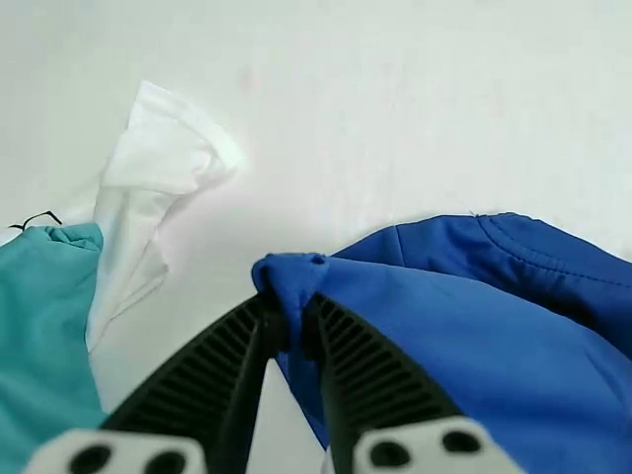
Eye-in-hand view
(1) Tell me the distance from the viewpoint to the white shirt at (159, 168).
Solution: 31.0 centimeters.
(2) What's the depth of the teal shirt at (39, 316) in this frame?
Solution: 29.0 centimeters.
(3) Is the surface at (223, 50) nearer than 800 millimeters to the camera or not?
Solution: Yes.
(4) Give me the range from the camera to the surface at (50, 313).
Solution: 29.2 centimeters.
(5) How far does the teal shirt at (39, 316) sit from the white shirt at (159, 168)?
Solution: 12.3 centimeters.
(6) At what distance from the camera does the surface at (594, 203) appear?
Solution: 26.0 centimeters.
